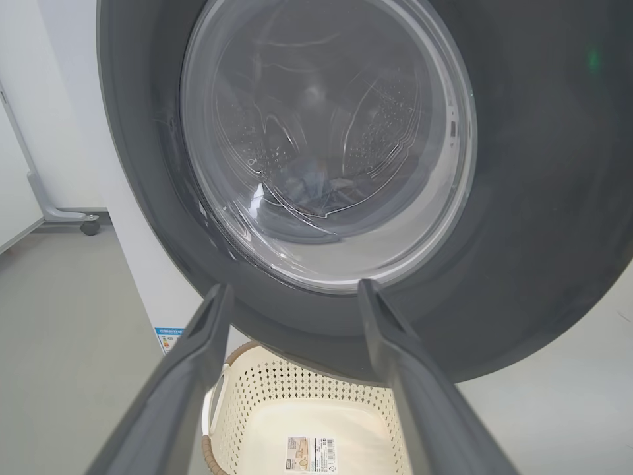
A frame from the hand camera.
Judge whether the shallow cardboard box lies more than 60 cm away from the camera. No shallow cardboard box visible.
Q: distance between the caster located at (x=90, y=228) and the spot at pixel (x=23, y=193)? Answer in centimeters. 19 cm.
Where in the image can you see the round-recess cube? No round-recess cube in view.
